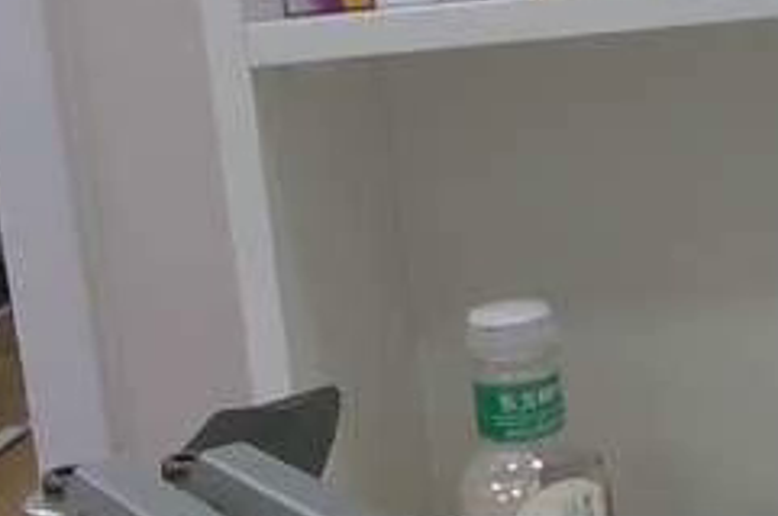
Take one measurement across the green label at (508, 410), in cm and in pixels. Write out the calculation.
Real size ≈ 4.0 cm
Opposite edges: (475, 413), (562, 406)
Size in the image = √((562 − 475)² + (413 − 406)²) = 87 px
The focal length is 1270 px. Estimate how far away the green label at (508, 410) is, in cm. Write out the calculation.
Depth = focal length × real size ÷ size in the image = 1270 × 4.0 ÷ 87 = 58.4 cm
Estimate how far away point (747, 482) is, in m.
0.800
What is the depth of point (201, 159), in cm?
80.8
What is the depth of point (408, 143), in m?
0.788
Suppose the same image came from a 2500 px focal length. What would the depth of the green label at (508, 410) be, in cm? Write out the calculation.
Depth = focal length × real size ÷ size in the image = 2500 × 4.0 ÷ 87 = 114.9 cm
